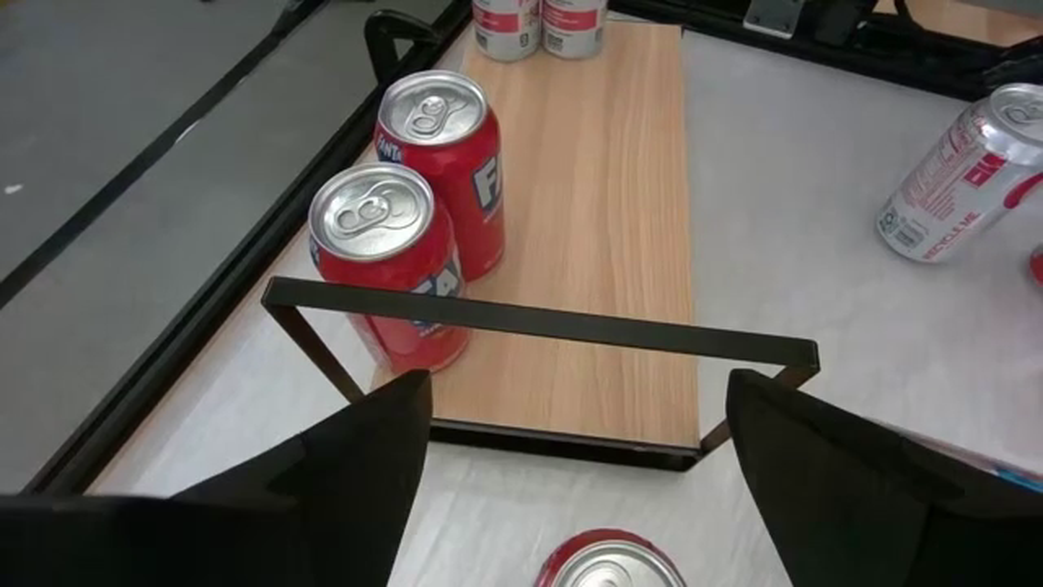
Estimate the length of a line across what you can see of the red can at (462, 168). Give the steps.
True span ≈ 10.1 cm
Opposite edges: (399, 80), (504, 228)
Apparent span = sqrt((504 - 399)^2 + (228 - 80)^2) = 181 px
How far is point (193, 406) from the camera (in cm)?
35.6
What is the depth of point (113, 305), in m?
1.354
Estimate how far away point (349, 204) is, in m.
0.226
